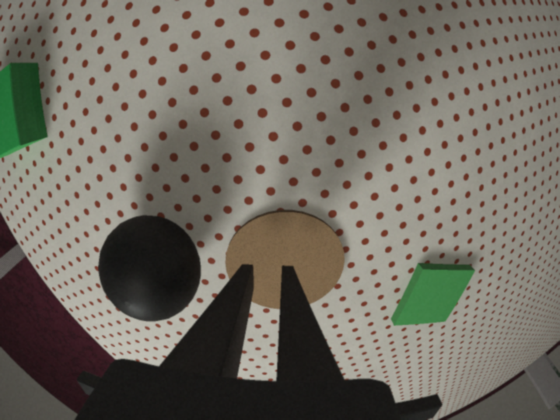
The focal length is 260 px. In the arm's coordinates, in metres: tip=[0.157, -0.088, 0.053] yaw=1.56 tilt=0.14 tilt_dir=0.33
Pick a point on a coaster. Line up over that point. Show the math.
Coaster: at (287, 246)
Where the gripper would land: (268, 255)
Error right in the picture ≈ 0.013 m
Error up in the picture ≈ 0.007 m
Picture right, in the arm's axes = (cos(yaw), sin(yaw)) = (cos(1.56), sin(1.56)) = (0.011, 1.000)
Picture up, in the arm's axes = (-sin(yaw), cos(yaw)) = (-1.000, 0.011)
Move = error right × picture right + error up × picture up = 0.013 × (0.011, 1.000) + 0.007 × (-1.000, 0.011) = (-0.007, 0.013) m
New position = tip + move = (0.157, -0.088) + (-0.007, 0.013) = (0.150, -0.075) m
Distance to move = √((-0.007)² + 0.013²) = 0.015 m
Lined up to begin with (within 0.02 m)? 0.015 < 0.02, so yes
